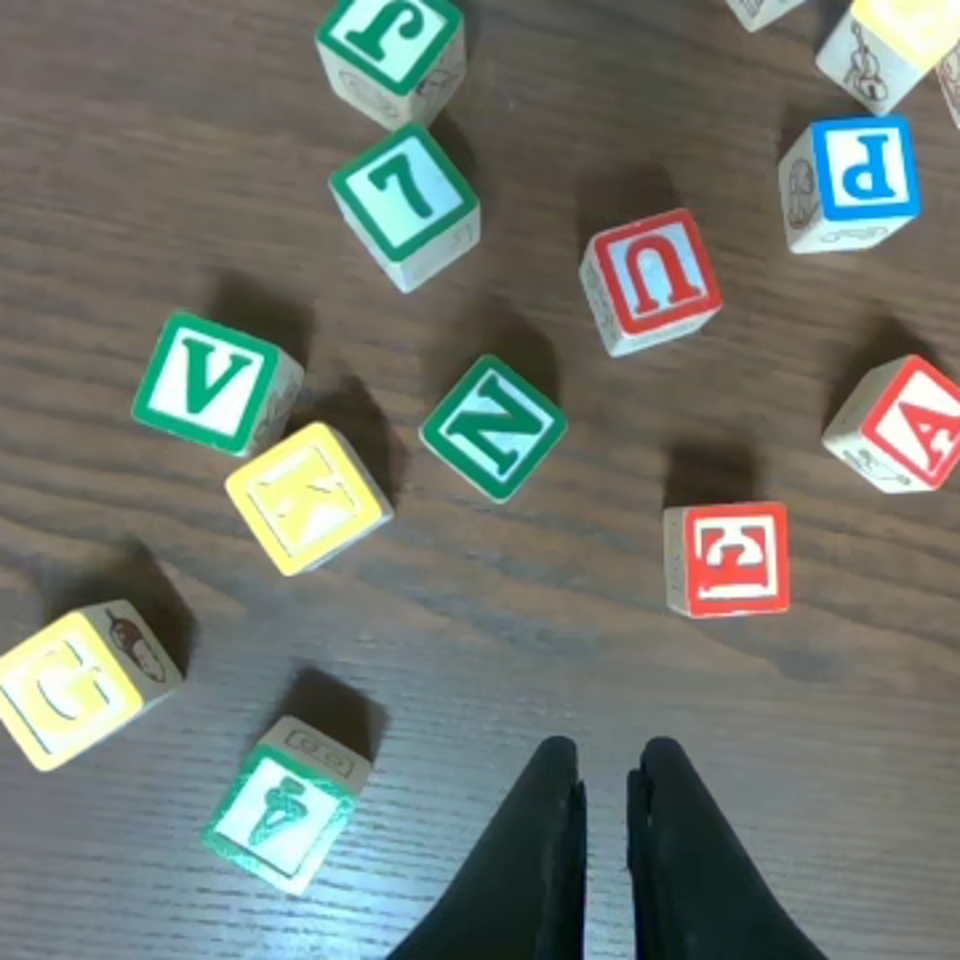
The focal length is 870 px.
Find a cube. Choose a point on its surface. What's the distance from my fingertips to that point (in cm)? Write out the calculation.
Where the fingertips would meet: pixel (592, 788), depth ≈ 9.5 cm
Cube: pixel (910, 422), depth ≈ 24.6 cm
Forward = object depth - fingertip depth = 24.6 - 9.5 = 15.1 cm
Right of the fingertips ≈ 8.9 cm
Down from the fingertips ≈ -5.0 cm
Distance = √(forward² + right² + down²) = √(15.1² + 8.9² + (-5.0)²) = 18.2 cm
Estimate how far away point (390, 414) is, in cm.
25.7
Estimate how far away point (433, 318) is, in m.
0.260
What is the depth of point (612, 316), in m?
0.242
